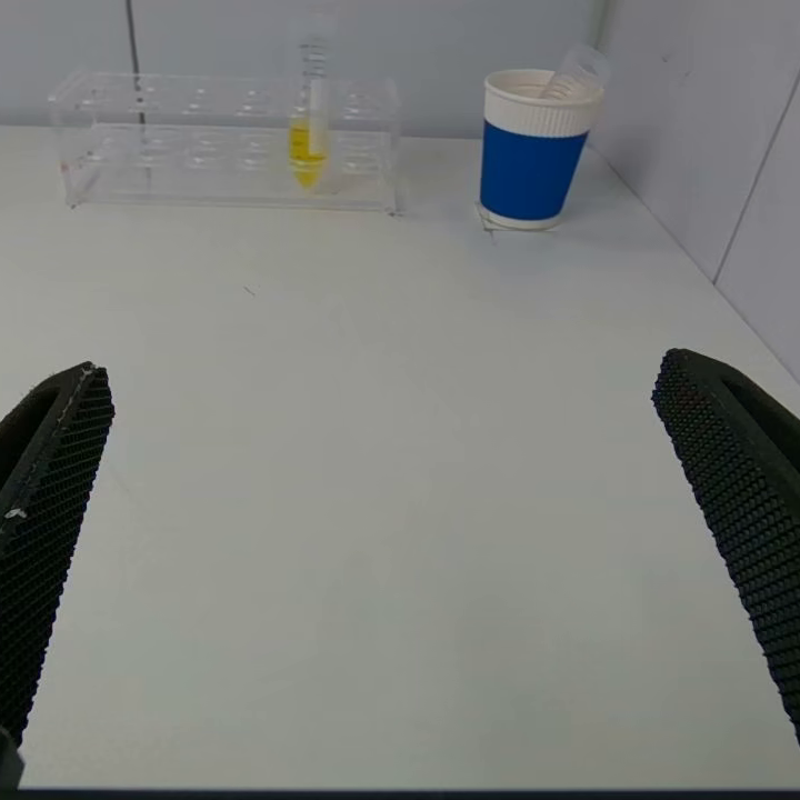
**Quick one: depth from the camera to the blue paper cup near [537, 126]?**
456 millimeters

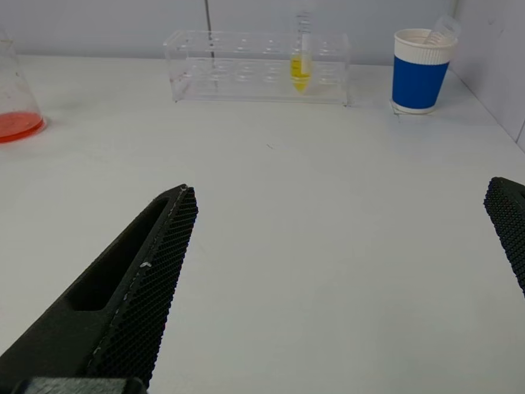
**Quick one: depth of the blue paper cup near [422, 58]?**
456 millimeters

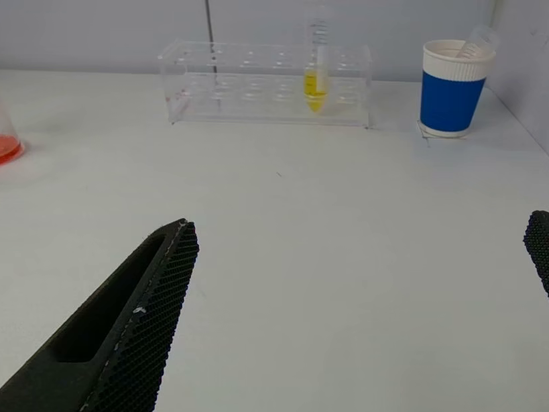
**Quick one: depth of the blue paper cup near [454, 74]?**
453 millimeters

